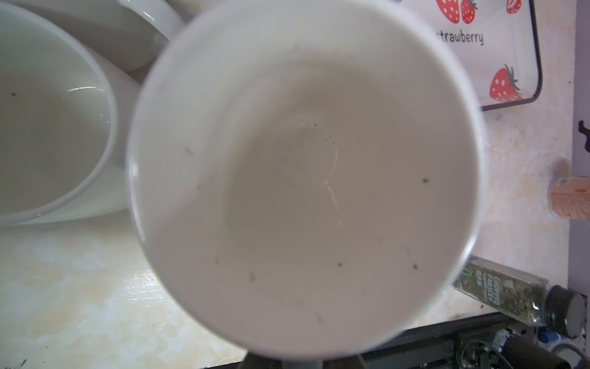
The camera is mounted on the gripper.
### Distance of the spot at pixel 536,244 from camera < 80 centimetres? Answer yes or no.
yes

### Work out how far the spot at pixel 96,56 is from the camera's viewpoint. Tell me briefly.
Somewhere near 9.0 centimetres.

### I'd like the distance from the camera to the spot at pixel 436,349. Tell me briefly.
The depth is 27.5 centimetres.

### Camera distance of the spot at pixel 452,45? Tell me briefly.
I'd estimate 29.2 centimetres.

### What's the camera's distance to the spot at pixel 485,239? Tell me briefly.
32.1 centimetres, roughly.

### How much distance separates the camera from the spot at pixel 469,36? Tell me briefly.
Looks like 30.6 centimetres.

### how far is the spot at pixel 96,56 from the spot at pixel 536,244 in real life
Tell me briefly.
Around 61.4 centimetres.

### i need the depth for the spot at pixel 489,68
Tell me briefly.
Estimated at 32.2 centimetres.

